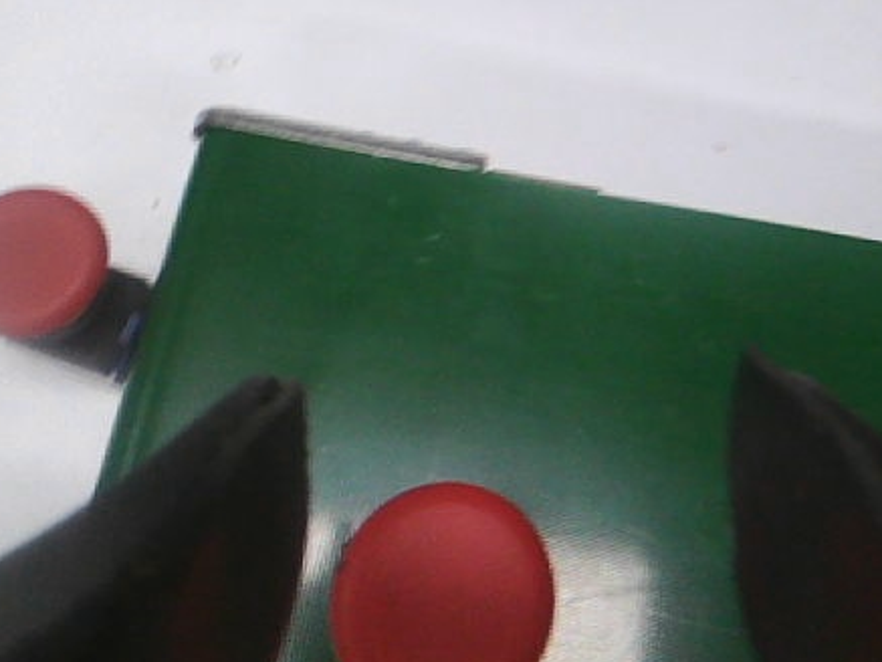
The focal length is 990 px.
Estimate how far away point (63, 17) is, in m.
0.35
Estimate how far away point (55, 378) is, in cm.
30.6
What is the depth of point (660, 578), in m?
0.24
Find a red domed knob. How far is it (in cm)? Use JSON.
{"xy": [443, 588], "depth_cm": 18.0}
